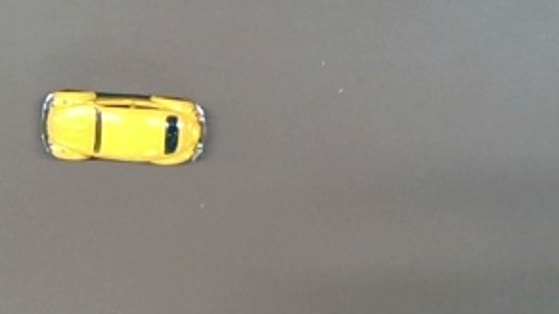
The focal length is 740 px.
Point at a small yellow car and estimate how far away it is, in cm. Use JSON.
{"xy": [87, 125], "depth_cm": 49.8}
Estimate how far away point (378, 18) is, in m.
0.52
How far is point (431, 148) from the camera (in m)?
0.54
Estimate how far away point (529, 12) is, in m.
0.52
